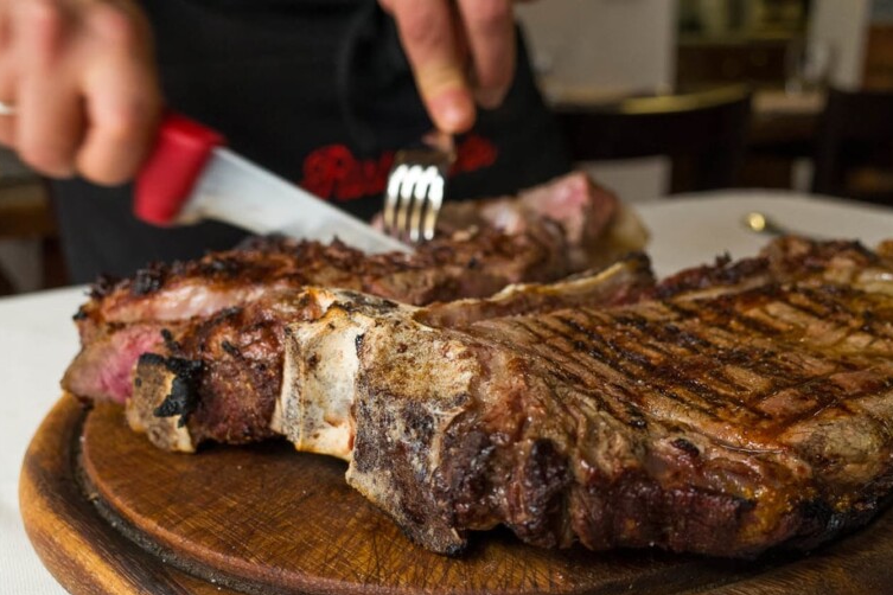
camera depth of the metal fork at <416, 191> (m): 0.695
the metal fork at <416, 191> width, estimated (m): 0.026
